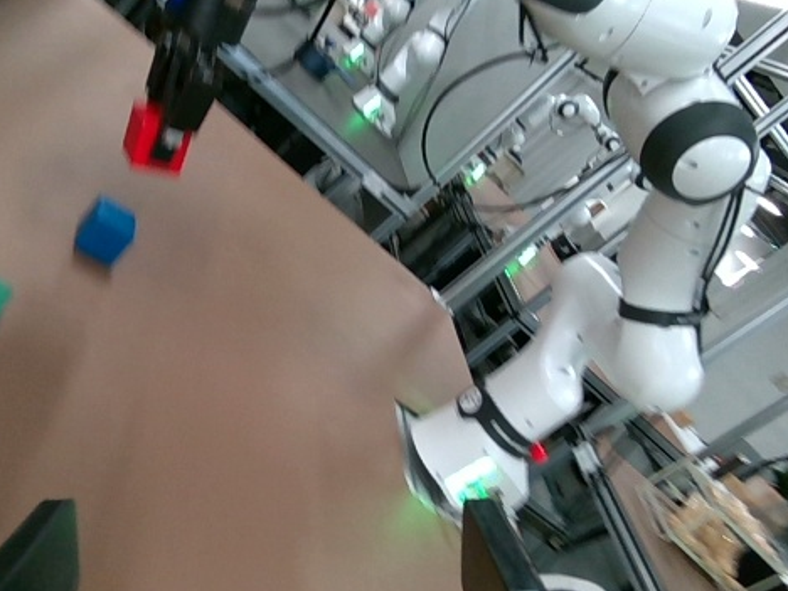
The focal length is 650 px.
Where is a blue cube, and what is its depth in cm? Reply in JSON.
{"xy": [106, 231], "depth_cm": 73.5}
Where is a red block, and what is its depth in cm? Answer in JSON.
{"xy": [142, 138], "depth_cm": 60.9}
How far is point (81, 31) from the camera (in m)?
1.204
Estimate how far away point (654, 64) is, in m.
0.628
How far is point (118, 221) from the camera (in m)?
0.744
